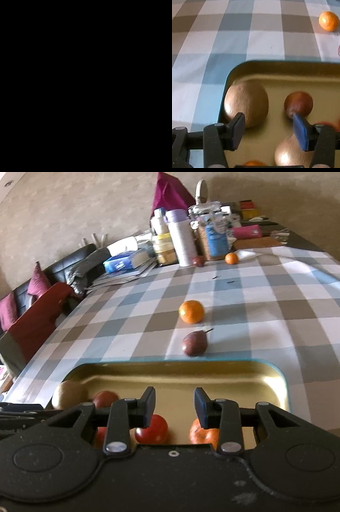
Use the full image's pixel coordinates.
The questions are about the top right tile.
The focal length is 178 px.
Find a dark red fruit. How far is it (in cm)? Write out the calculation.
Location: (298, 104)
Edge pixels: (283, 106), (313, 102)
Apparent size = sqrt((313 - 283)^2 + (106 - 102)^2) = 30 px
True size ≈ 3.7 cm
Depth = focal length * true size / apparent size = 178 * 3.7 / 30 = 22.0 cm
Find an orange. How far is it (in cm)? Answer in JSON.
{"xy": [329, 21], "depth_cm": 32.8}
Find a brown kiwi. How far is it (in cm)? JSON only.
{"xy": [245, 104], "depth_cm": 19.2}
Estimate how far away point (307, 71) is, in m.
0.262
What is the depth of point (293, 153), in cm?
16.3
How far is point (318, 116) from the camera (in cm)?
23.2
